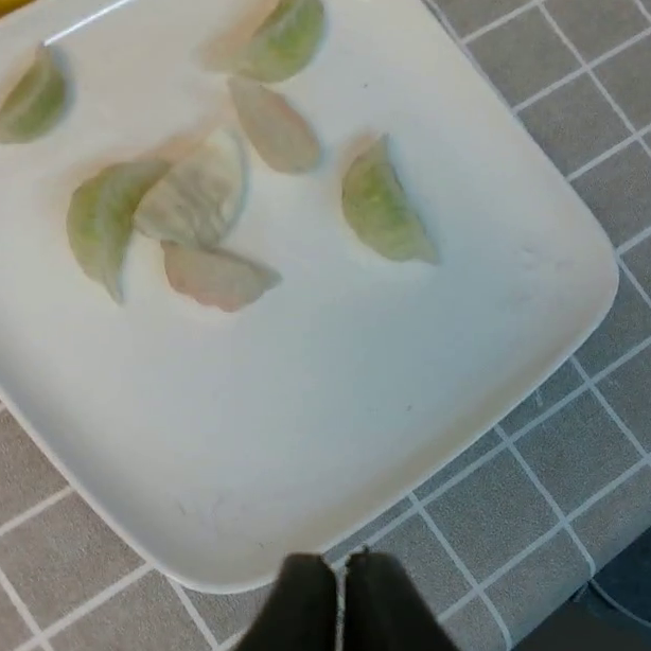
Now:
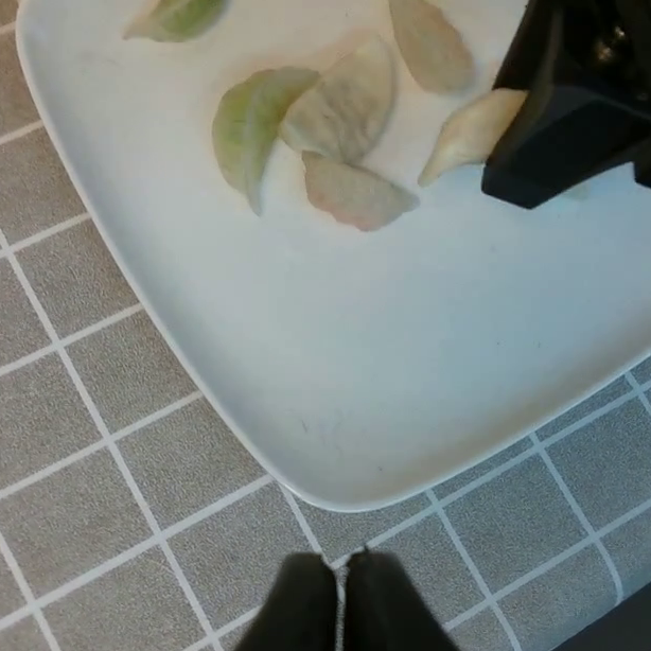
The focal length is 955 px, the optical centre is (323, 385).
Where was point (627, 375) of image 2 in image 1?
[496, 428]
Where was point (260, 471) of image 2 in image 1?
[139, 559]
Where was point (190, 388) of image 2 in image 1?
[62, 482]
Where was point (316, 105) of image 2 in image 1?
[168, 196]
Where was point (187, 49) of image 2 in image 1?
[34, 150]
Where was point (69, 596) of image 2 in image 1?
out of view
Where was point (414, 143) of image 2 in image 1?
[269, 221]
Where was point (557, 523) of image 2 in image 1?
[441, 579]
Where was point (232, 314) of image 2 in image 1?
[100, 404]
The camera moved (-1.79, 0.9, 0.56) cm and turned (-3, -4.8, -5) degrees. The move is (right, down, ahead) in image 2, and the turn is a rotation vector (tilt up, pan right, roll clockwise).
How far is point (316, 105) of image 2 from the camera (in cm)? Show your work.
Same point in image 1: (168, 196)
Lens distortion: small
Without the rotation = (168, 196) rotated by (3, 4.8, 5) degrees = (267, 136)
Disparity in x = 267 - 316 = -49 px
Pixels from centre = 267 - 323 = -56 px
Depth = (focal length · move right - pixels from centre · move ahead) / disparity = (955 · (-1.79) - (-56) · 0.56) / (-49) = (-1709.45 - (-31.36)) / (-49) = -1678.09 / (-49) = 34.2 cm
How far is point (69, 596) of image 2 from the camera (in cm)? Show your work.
Same point in image 1: out of view, so can't triangulate
Estimated depth ≈ 32.8 cm
